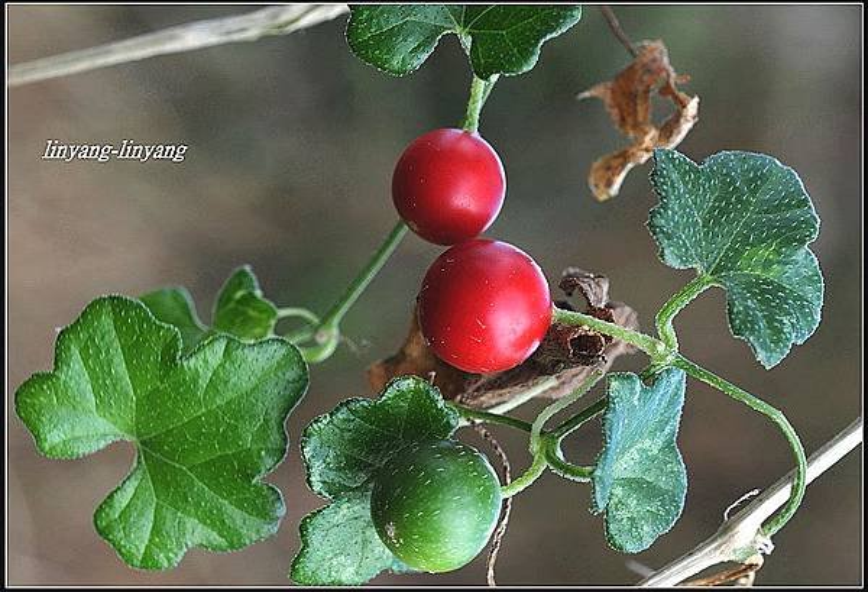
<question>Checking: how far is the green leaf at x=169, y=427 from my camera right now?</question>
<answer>12.4 centimeters.</answer>
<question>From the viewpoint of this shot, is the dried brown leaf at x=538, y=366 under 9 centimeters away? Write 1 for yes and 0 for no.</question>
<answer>0</answer>
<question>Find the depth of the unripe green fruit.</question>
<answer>Approximately 10.9 centimeters.</answer>
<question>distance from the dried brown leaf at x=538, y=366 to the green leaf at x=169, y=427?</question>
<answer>About 3.0 centimeters, straight-line.</answer>
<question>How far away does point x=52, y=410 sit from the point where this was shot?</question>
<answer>Close to 12.4 centimeters.</answer>
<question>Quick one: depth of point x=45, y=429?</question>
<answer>It's roughly 12.4 centimeters from the lens.</answer>
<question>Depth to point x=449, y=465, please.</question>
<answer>It's about 11.1 centimeters away.</answer>
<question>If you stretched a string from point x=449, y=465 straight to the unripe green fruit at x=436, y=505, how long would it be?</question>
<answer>Looks like 0.3 centimeters.</answer>
